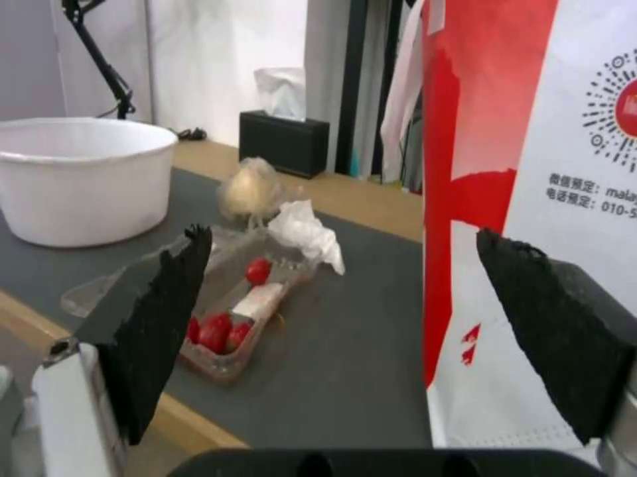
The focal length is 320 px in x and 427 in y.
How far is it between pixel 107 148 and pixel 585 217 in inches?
24.65

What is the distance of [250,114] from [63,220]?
0.501 metres

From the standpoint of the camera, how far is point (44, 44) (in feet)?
3.598

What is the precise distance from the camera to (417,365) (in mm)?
311

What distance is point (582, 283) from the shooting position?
8.4 centimetres

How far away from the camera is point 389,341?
33.4 centimetres

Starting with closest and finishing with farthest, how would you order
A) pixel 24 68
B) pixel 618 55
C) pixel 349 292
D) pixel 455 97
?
1. pixel 618 55
2. pixel 455 97
3. pixel 349 292
4. pixel 24 68

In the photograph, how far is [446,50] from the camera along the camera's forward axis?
0.234 meters

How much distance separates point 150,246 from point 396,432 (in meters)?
0.346

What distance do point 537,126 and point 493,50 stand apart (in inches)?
1.84

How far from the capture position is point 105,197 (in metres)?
0.385

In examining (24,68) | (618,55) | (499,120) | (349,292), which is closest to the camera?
(618,55)

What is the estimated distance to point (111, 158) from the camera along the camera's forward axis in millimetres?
374

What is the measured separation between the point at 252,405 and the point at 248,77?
32.27 inches

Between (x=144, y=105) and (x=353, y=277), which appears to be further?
(x=144, y=105)

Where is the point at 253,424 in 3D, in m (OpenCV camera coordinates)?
(-0.050, 0.105, 0.241)

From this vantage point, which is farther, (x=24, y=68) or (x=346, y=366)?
(x=24, y=68)

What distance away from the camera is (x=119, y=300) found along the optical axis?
0.078 metres

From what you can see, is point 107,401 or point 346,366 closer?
point 107,401

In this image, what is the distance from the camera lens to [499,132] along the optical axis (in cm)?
18.8

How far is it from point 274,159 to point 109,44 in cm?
68.2

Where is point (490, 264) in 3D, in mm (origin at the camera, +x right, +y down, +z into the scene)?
(60, 7, 112)

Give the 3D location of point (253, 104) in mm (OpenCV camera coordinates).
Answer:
(-192, -291, 937)
